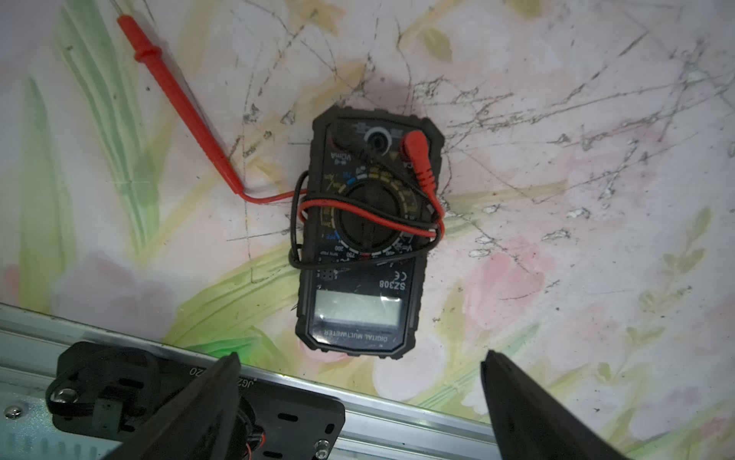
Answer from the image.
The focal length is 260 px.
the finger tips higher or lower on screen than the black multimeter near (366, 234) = lower
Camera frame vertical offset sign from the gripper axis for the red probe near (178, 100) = up
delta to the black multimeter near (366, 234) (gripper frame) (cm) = 0.2 to the right, then 2.6 up, then 4.9 forward
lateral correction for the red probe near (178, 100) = left
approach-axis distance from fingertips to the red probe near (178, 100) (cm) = 8.4
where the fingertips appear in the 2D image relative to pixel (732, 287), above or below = below
